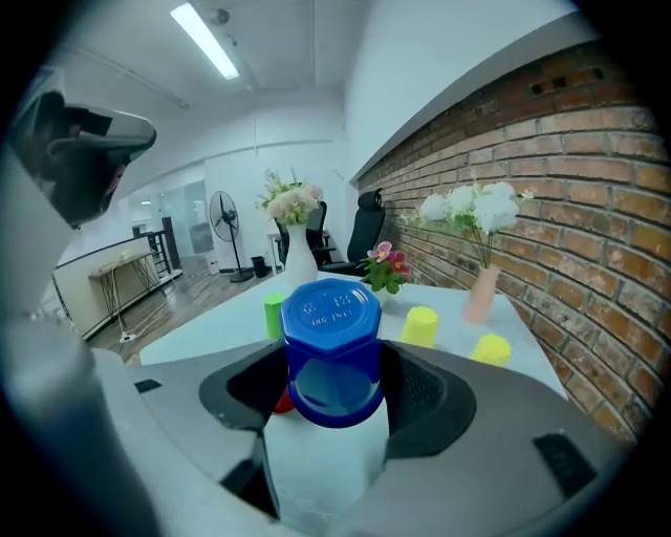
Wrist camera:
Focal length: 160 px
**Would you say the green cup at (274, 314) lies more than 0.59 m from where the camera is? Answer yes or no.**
No.

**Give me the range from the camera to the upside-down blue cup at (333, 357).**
0.06 m.

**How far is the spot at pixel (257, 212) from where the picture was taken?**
2.43 m.

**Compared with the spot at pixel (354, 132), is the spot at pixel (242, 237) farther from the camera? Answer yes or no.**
Yes.

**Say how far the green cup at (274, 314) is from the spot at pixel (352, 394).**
0.25 m.

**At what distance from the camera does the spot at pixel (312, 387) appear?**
0.06 m.

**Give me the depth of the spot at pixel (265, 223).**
2.50 m.

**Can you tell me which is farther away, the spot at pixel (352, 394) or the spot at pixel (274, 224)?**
The spot at pixel (274, 224).

